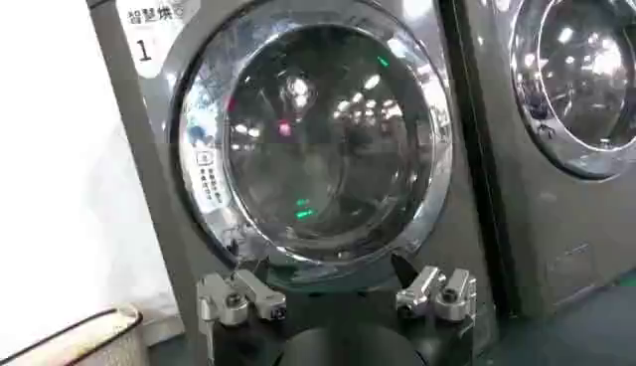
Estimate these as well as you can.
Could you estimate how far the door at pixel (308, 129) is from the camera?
69.2 cm
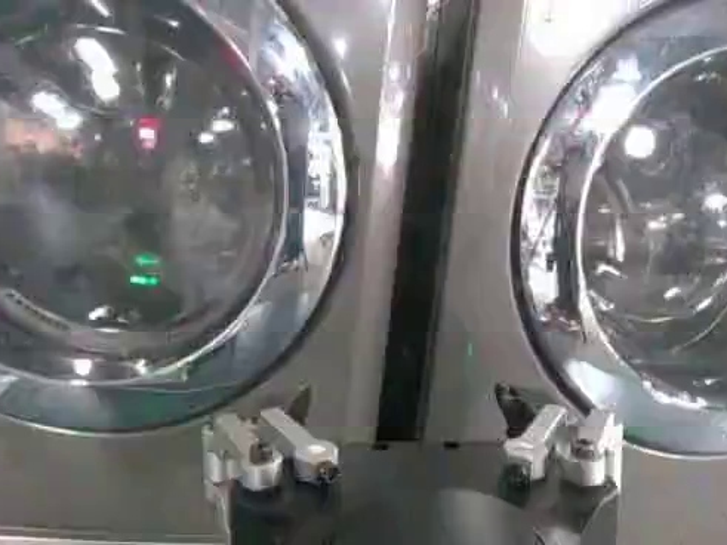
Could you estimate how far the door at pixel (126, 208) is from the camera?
64.3 cm
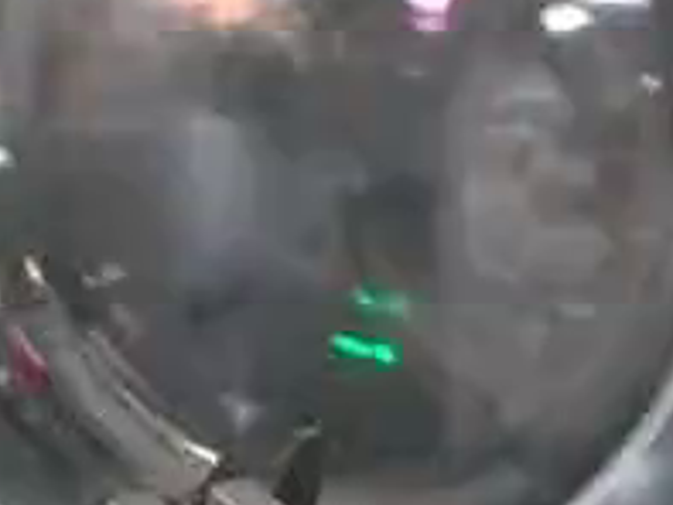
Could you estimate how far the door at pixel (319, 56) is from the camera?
51.1 cm
